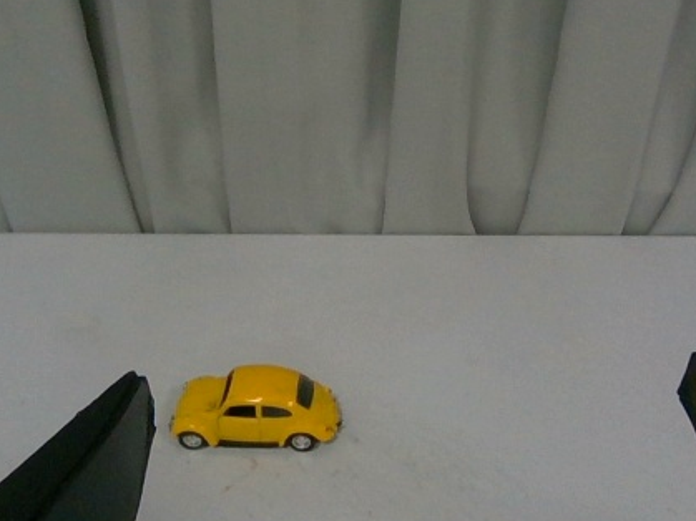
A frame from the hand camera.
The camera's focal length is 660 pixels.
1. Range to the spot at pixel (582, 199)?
0.56 m
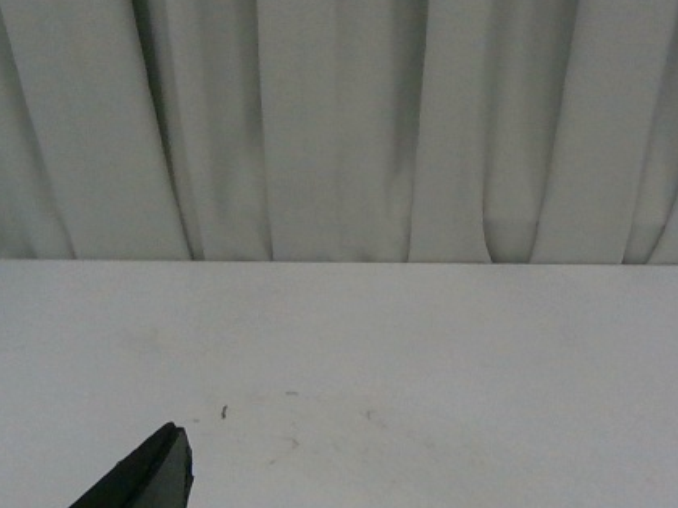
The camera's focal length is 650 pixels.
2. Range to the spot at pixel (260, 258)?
0.65 m
